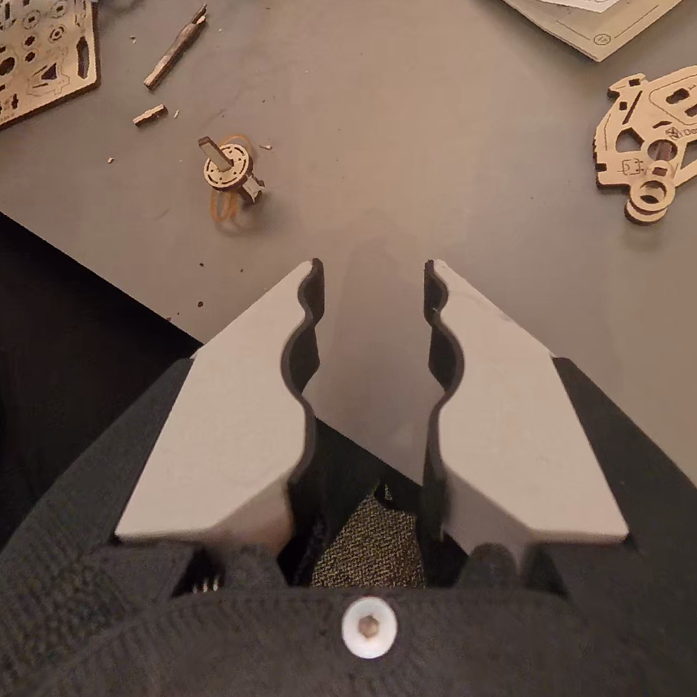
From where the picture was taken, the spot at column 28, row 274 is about 25.9 cm away.
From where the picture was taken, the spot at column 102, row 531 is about 6.7 cm away.
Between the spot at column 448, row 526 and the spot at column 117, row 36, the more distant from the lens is the spot at column 117, row 36.
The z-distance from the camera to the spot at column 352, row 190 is 19.7 cm.
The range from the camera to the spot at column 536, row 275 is 16.5 cm.
